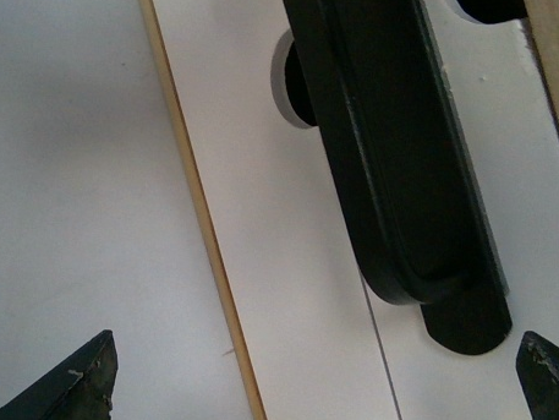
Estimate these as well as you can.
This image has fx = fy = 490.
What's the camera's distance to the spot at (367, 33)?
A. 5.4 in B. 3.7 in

A.

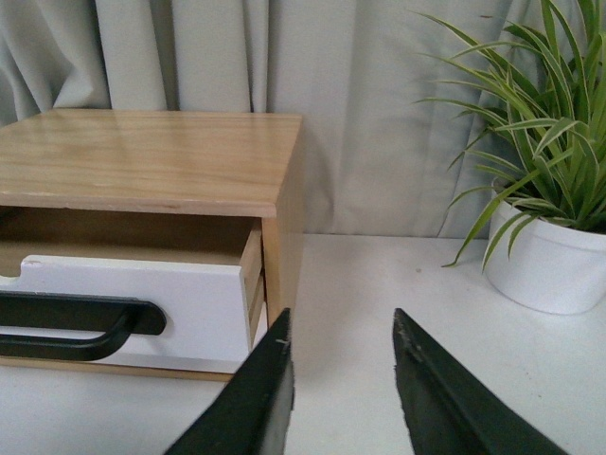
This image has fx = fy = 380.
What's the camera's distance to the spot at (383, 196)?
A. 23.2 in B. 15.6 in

A.

